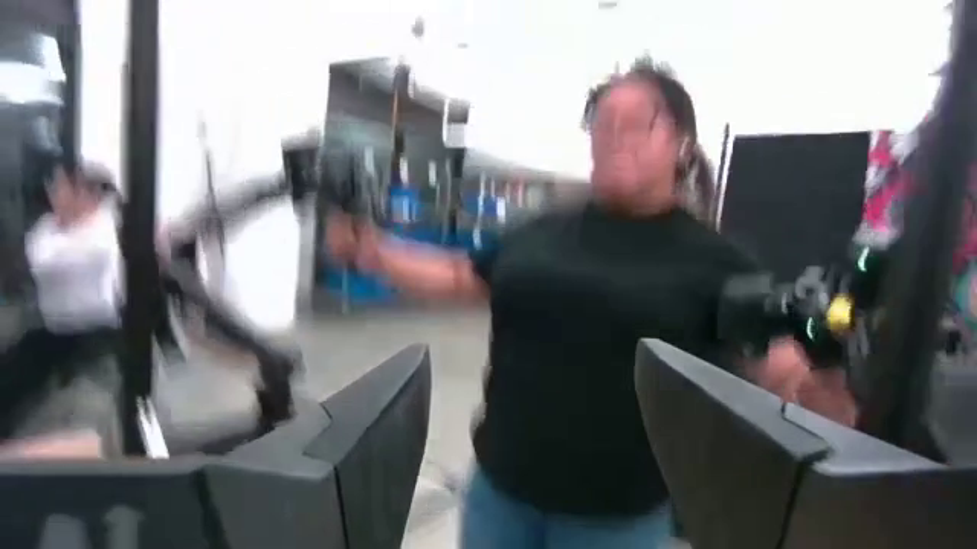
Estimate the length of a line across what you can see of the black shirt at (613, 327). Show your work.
Actual size ≈ 40.8 cm
Endpoints: (613, 215), (613, 514)
Size in pixels = 514 - 215 = 299 px
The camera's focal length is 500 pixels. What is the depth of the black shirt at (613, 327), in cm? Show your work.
Distance from the camera = focal length * actual size / size in pixels = 500 * 40.8 / 299 = 68.2 cm
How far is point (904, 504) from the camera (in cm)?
4.5
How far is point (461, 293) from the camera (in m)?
0.78
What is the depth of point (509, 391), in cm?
71.4
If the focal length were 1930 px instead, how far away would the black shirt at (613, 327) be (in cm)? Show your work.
Distance from the camera = focal length * actual size / size in pixels = 1930 * 40.8 / 299 = 263.4 cm
